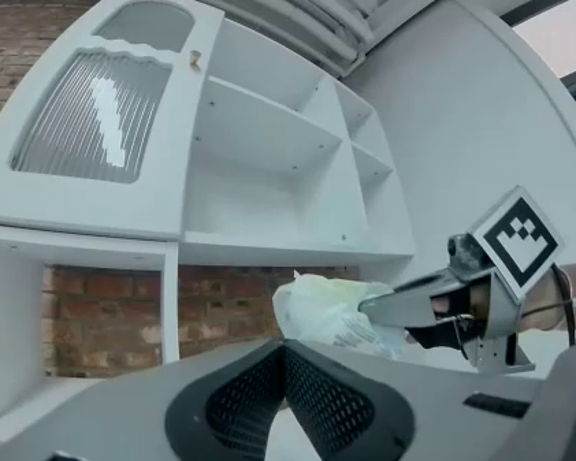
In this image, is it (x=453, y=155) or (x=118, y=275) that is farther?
(x=453, y=155)

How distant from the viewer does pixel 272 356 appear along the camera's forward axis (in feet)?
0.29

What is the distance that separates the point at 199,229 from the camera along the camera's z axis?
496 millimetres

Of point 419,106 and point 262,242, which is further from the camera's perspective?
point 419,106

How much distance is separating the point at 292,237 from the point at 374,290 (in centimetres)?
46.0

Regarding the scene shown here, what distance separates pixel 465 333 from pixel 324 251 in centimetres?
27.1

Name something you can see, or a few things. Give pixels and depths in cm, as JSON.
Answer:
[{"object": "pack", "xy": [320, 305], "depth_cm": 17.9}]

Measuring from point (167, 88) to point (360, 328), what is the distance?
16.33 inches

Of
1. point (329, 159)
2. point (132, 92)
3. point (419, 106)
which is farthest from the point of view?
point (419, 106)

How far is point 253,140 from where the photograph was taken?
526 millimetres

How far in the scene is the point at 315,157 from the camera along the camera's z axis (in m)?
0.62

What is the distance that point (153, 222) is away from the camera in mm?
216

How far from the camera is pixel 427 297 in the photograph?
0.15 metres

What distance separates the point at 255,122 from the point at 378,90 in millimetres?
1168

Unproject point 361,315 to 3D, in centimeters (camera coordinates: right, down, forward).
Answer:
(7.1, 8.1, 18.4)

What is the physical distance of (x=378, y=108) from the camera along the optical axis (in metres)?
1.15

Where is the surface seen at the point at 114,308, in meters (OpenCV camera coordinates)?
(-0.408, 0.182, 0.382)

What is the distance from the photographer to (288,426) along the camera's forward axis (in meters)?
0.46
